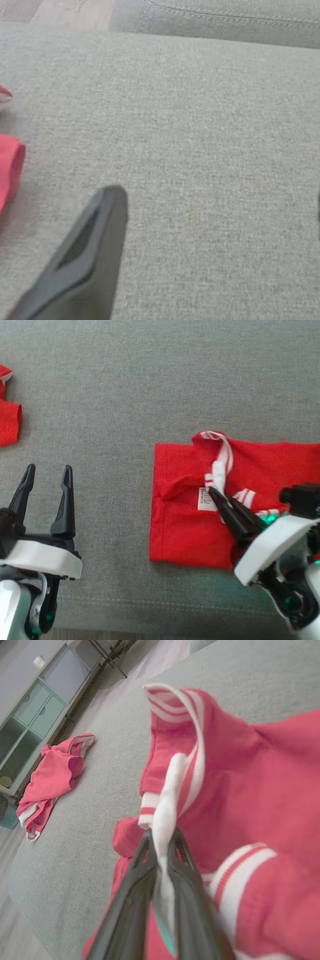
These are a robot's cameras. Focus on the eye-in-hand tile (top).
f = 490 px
1. how far away is the point at (x=22, y=272) from the camera in this shot
21.0 centimetres
2. how far away is the point at (x=139, y=207) from the camera in this shot
23.9 centimetres
3. how far away is the point at (x=250, y=81) from the camera in this shot
34.6 centimetres
4. how far away is the point at (x=297, y=260) from the camera in this shot
21.5 centimetres
5. how far away is the point at (x=166, y=24) from the camera in this shot
57.3 centimetres
6. how far away is the point at (x=105, y=111) from the camera in this shot
30.5 centimetres
7. From the camera, how far is the point at (x=81, y=293)?
8.0 centimetres
8. how far is the point at (x=139, y=207) from the point at (x=22, y=272) in real life
6.0 centimetres
